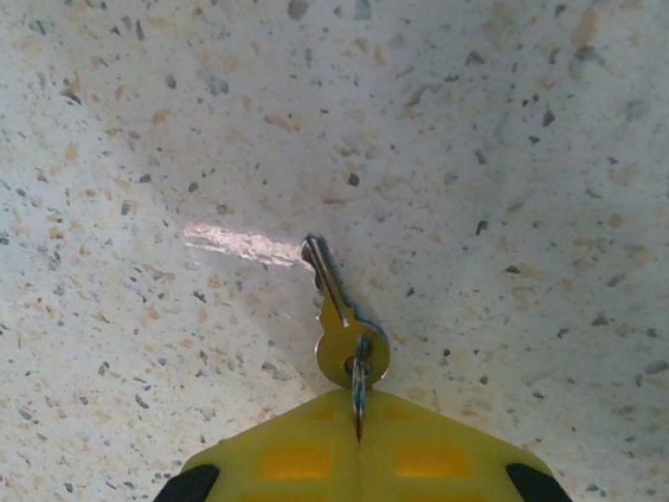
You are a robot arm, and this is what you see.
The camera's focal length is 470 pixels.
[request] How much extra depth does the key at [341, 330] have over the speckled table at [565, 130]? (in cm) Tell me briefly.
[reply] Around 2cm, I think.
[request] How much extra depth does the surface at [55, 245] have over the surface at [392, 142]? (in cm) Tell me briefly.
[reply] Around 3cm, I think.
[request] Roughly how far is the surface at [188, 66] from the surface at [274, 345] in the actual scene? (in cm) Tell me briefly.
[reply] Roughly 5cm in a straight line.
